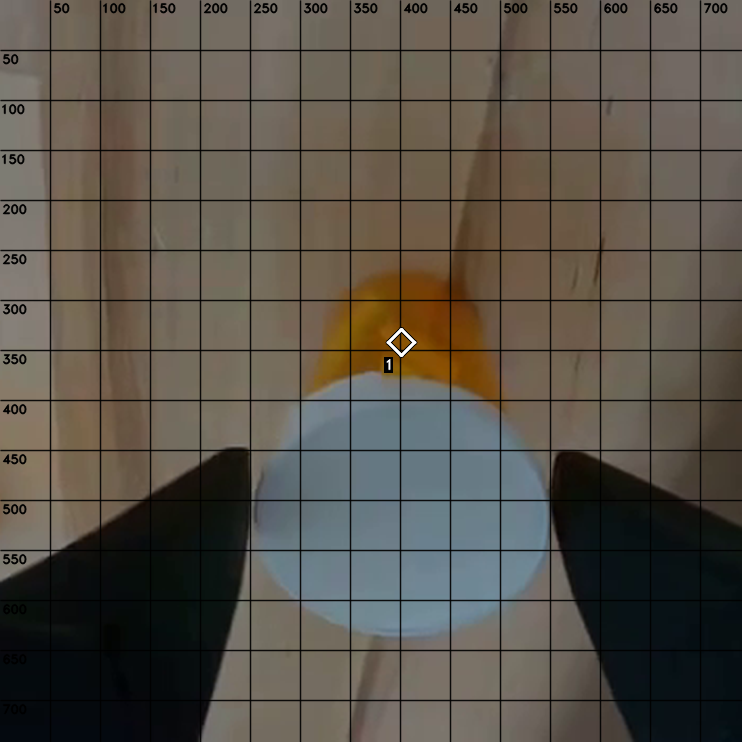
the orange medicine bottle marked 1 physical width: 38 millimeters
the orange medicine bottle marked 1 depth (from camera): 137 millimeters
